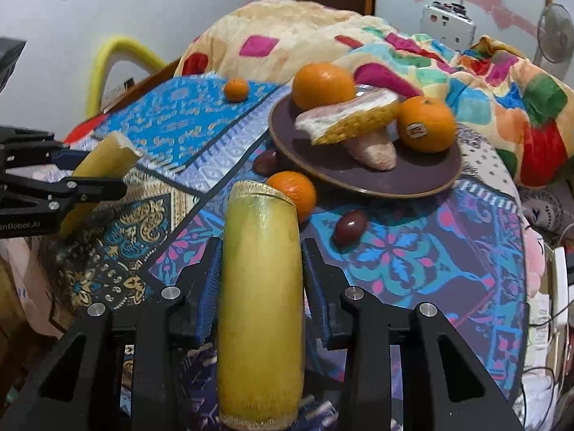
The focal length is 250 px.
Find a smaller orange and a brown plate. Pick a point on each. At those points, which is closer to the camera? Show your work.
Smaller orange: at (236, 90), depth ≈ 30.5 cm
Brown plate: at (419, 174), depth ≈ 18.3 cm
Depths: 18.3 < 30.5
Closer to the camera: brown plate
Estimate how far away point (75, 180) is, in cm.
13.8
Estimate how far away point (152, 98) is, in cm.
35.3
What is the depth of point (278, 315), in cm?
8.1
